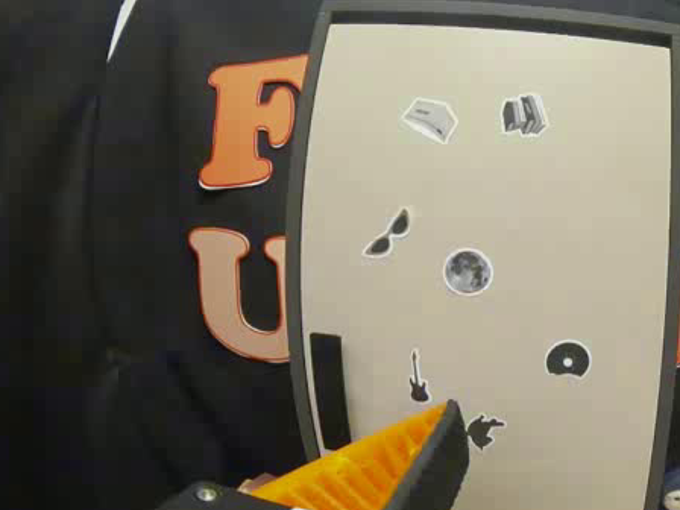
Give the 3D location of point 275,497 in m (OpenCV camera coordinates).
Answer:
(-0.023, 0.064, 0.107)

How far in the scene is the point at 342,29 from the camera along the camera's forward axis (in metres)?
0.484

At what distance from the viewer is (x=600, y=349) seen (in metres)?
0.430

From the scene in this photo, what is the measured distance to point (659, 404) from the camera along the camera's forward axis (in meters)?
0.416

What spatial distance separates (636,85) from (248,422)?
1.113 metres

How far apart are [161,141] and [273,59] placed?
36.3 cm

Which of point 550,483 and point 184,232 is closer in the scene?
point 550,483

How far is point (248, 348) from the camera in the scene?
43.97 inches

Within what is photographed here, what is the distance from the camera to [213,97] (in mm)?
1154

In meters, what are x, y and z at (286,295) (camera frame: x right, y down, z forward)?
(-0.058, 0.046, 0.511)

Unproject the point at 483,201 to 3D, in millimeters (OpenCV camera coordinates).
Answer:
(134, -58, 451)

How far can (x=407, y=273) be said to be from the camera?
47.6 centimetres

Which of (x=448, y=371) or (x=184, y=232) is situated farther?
(x=184, y=232)

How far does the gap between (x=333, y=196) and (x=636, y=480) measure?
0.475m

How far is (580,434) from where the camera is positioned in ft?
1.453

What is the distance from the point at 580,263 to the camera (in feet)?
1.408

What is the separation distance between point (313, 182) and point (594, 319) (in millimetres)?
316

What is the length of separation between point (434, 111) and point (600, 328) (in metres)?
0.293

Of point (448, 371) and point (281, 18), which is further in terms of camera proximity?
point (281, 18)

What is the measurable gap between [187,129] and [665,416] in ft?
3.832

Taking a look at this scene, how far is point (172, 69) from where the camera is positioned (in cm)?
119.7
